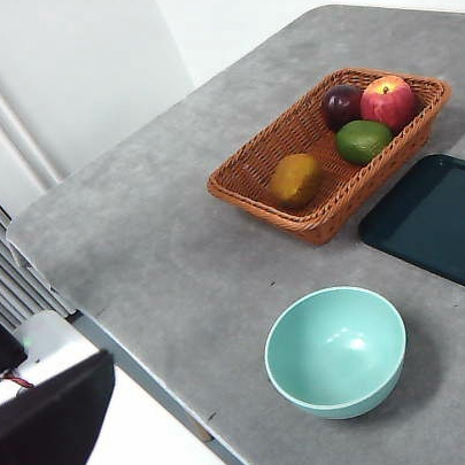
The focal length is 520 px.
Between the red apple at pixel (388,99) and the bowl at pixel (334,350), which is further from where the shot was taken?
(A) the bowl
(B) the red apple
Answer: B
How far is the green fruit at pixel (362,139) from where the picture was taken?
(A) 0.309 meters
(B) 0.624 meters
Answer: B
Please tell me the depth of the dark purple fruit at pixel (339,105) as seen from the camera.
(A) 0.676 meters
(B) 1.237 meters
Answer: A
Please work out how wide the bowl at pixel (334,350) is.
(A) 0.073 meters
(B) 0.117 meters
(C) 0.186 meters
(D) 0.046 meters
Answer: B
